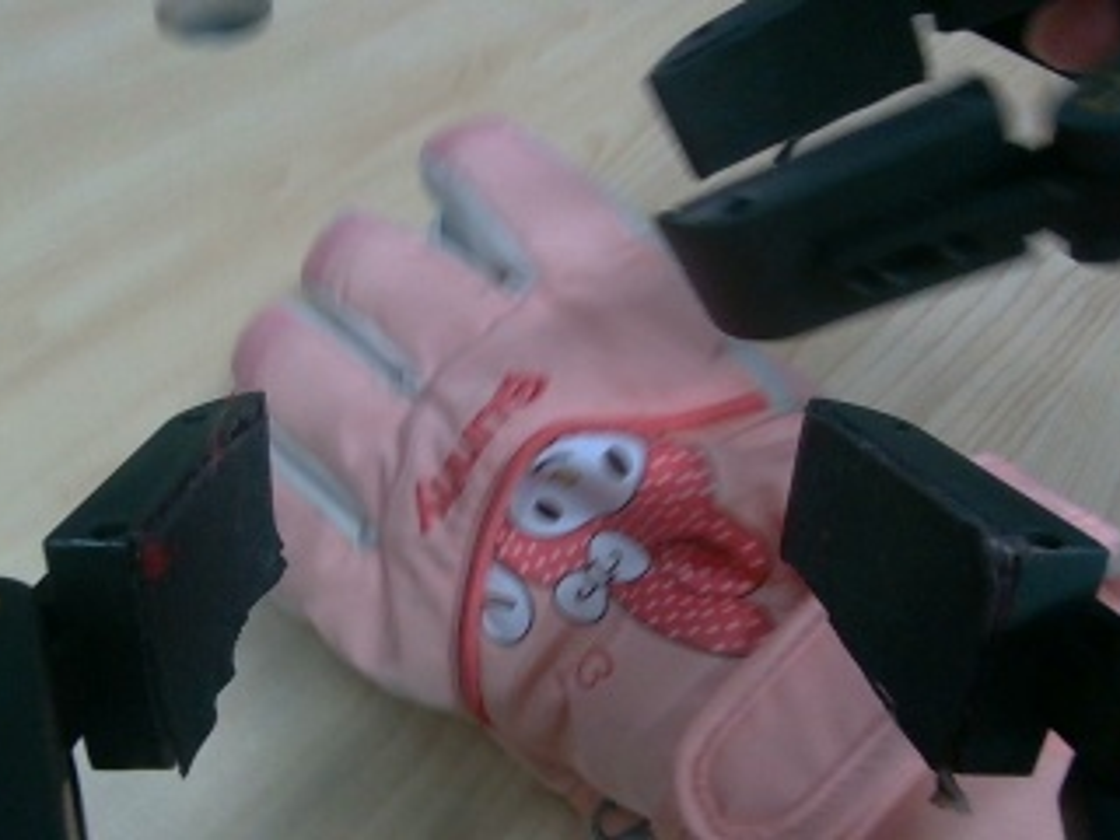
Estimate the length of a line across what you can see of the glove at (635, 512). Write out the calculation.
Physical span: about 8.7 cm
Edges: (442, 706), (781, 367)
Apparent span = sqrt((781 - 442)^2 + (706 - 367)^2) = 479 px
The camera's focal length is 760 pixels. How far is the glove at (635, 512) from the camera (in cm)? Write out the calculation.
Depth = focal length * physical span / apparent span = 760 * 8.7 / 479 = 13.8 cm
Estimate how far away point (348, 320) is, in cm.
15.6
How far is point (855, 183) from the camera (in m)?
0.09
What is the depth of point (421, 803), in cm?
16.7
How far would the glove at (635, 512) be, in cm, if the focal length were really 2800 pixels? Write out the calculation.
Depth = focal length * physical span / apparent span = 2800 * 8.7 / 479 = 50.9 cm
